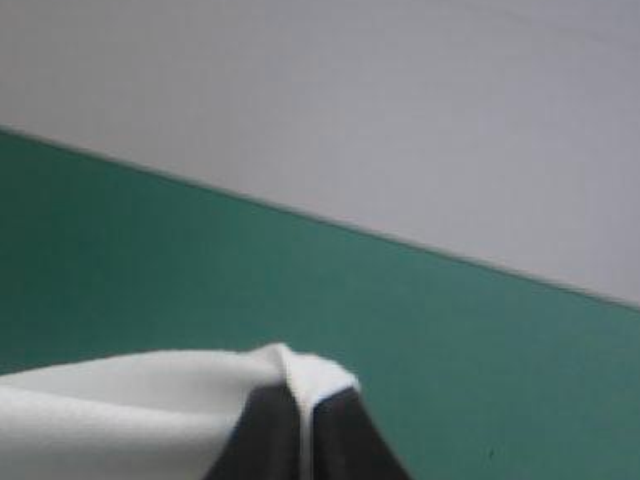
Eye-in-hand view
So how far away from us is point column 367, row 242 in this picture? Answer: 0.606 m
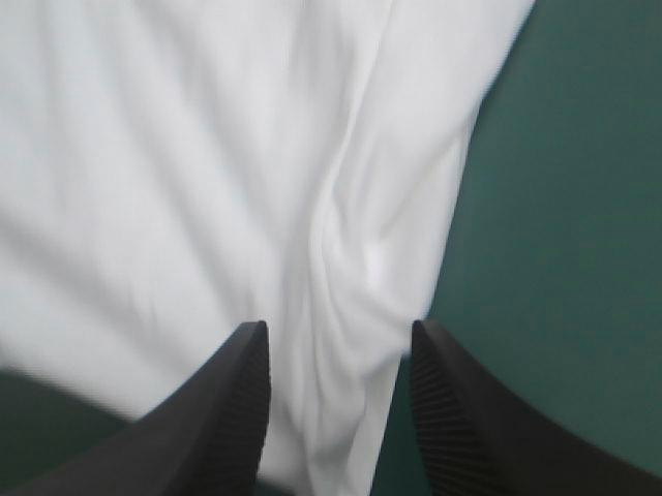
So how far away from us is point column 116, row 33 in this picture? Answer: 0.252 m
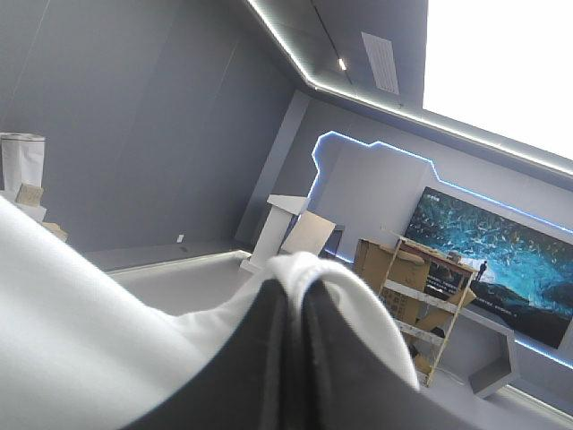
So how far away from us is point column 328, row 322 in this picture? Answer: 0.093 m
